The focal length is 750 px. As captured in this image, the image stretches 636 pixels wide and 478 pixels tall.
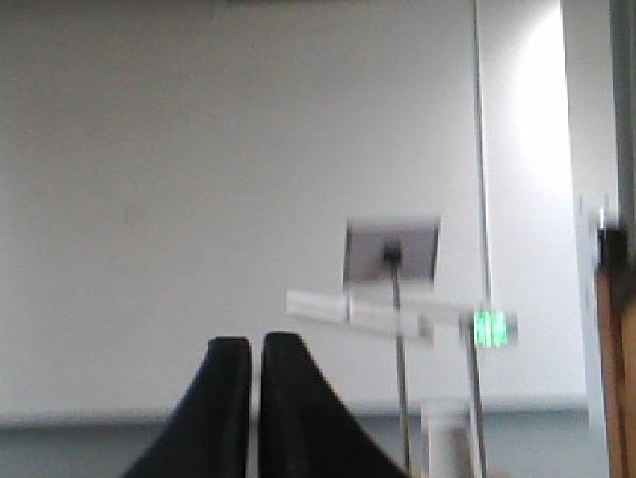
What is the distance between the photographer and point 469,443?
194.5 centimetres

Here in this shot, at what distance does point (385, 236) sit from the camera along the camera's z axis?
2128 mm

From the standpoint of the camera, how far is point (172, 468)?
0.075 metres

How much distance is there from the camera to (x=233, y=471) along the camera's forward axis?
7.7 centimetres

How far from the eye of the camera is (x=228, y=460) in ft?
0.257

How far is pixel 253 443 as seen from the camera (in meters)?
0.122

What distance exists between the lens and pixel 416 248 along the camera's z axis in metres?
2.182

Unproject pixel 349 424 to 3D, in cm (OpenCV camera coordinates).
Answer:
(0.4, 2.1, 8.6)

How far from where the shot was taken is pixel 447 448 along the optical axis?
1.930 meters

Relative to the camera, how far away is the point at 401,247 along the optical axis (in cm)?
216.8
